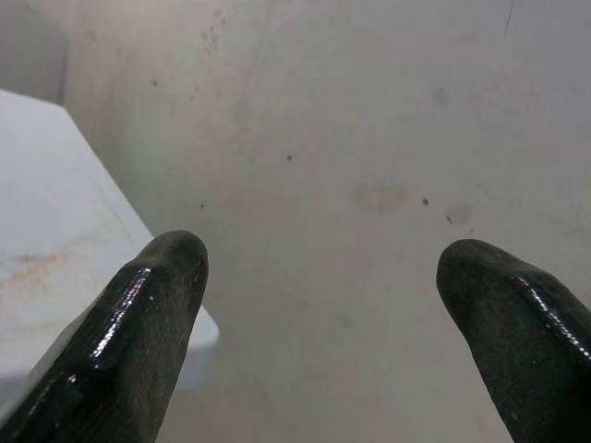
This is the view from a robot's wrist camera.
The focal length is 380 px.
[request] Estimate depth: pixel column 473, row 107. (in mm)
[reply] Approximately 398mm
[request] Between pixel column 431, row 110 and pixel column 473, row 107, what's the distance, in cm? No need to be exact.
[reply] Approximately 5cm
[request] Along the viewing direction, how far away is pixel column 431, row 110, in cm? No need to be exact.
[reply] Approximately 43cm
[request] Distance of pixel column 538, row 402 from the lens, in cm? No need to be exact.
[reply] Approximately 7cm
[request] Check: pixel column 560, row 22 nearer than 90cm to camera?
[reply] Yes
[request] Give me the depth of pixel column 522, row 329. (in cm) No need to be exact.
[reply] Approximately 7cm
